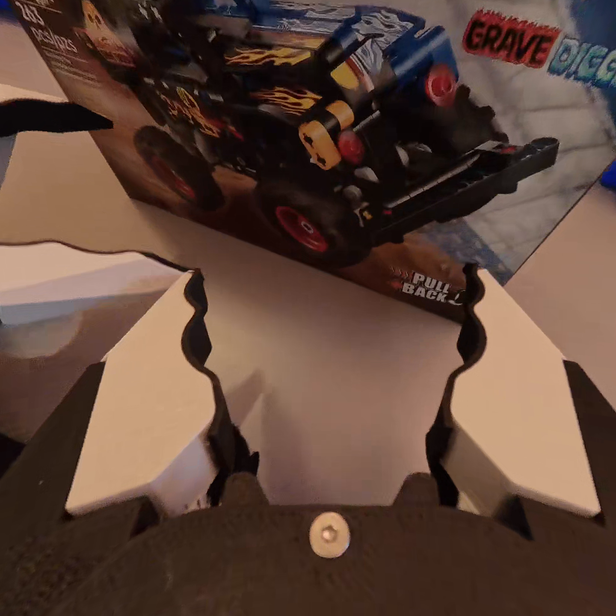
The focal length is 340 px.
nearest pick (the spot at pixel (459, 191), the spot at pixel (331, 177)) ... the spot at pixel (459, 191)
the spot at pixel (450, 449) → the spot at pixel (228, 262) length ... 19.6 cm
Distance (the spot at pixel (459, 191), the spot at pixel (83, 315)) ... 22.0 cm
camera distance difference the spot at pixel (39, 347) vs the spot at pixel (583, 19) ... 6.8 cm
camera range to the spot at pixel (228, 262) ... 23.7 cm
depth of the spot at pixel (450, 449) ... 7.0 cm
the spot at pixel (583, 19) ↔ the spot at pixel (39, 347) distance ... 20.7 cm
